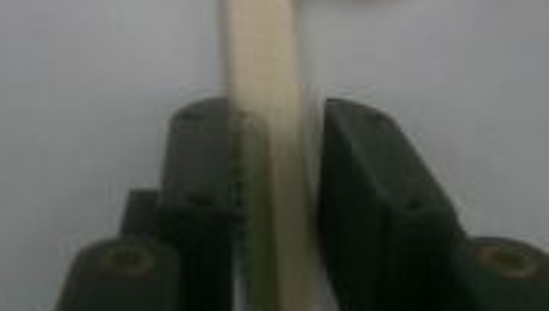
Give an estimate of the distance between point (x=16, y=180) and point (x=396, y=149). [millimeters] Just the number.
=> 63
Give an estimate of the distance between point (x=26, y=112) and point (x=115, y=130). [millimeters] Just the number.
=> 15
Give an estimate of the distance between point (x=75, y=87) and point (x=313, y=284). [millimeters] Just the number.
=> 51
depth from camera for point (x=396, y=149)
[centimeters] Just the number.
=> 8.0
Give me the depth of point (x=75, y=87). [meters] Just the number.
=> 0.108
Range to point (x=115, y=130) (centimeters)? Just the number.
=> 10.8
